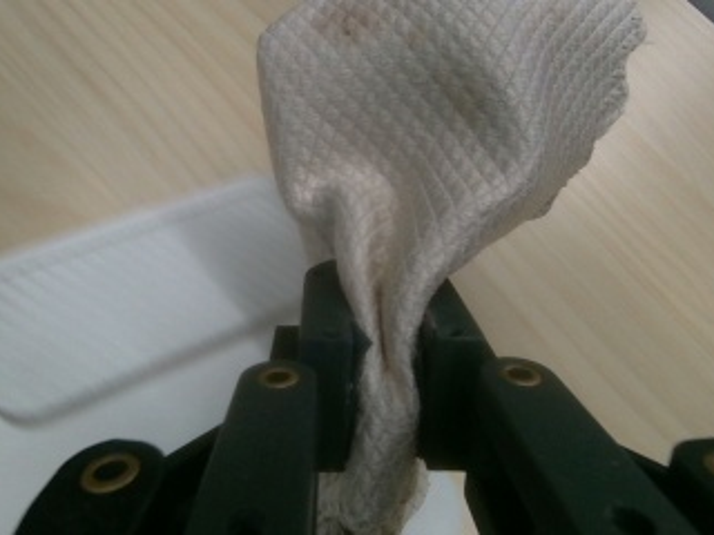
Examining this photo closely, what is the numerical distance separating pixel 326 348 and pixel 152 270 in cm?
7.4

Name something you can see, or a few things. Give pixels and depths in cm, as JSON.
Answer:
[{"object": "bunched white cloth", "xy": [447, 134], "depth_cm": 8.4}]

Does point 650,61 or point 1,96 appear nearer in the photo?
point 1,96

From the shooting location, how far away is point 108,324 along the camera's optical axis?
4.75 inches

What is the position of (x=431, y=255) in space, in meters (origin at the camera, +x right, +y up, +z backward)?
(0.013, 0.002, -0.085)

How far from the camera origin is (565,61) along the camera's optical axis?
3.37 inches

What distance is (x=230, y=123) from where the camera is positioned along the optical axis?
17.6 centimetres

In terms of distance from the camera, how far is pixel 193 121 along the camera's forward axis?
0.172m

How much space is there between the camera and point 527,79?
8.0 cm

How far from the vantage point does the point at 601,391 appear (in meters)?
0.176

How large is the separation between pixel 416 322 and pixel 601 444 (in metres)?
0.034

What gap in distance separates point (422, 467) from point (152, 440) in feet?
0.232

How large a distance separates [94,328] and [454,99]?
0.331 feet

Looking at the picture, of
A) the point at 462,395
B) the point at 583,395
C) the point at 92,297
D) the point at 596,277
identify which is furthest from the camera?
the point at 596,277

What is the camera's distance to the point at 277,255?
14.3 centimetres

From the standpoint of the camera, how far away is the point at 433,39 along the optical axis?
0.258 feet

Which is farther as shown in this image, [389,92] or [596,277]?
[596,277]

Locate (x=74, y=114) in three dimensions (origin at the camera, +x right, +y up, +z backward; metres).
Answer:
(-0.097, 0.053, -0.161)
